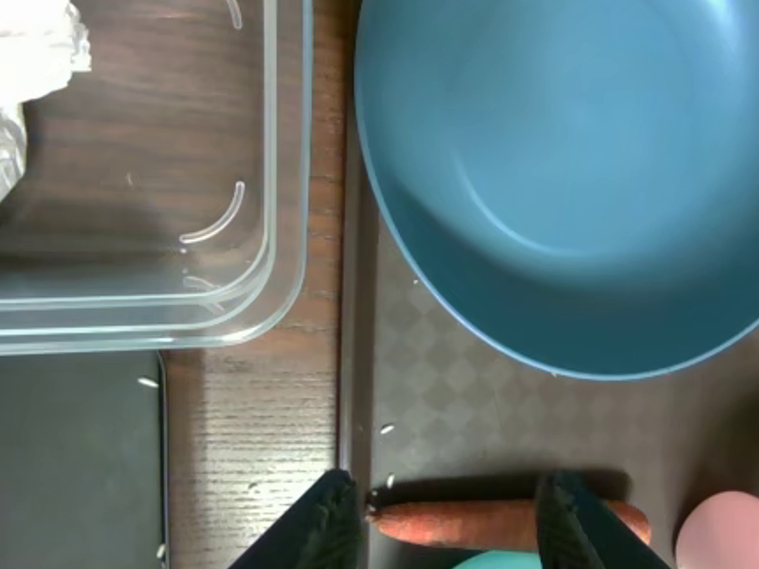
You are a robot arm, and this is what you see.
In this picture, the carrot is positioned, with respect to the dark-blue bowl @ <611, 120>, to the left.
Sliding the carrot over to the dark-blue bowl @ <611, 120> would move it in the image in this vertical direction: up.
